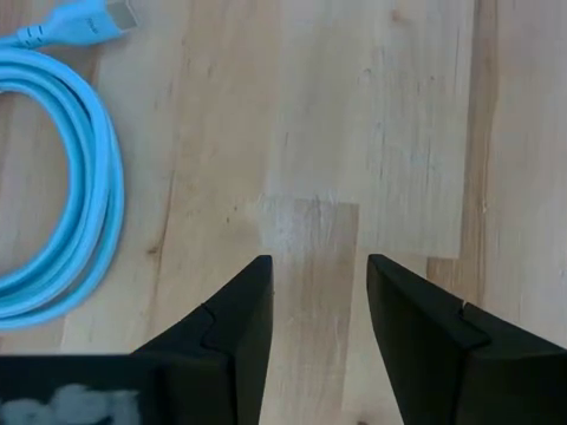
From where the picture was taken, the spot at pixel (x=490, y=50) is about 6.5 inches away.
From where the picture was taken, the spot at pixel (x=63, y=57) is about 7.6 inches away.
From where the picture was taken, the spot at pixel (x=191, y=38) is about 7.3 inches away.
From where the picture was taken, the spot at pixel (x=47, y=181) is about 7.3 inches away.
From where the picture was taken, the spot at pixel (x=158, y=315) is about 6.8 inches away.
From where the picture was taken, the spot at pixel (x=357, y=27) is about 6.9 inches away.
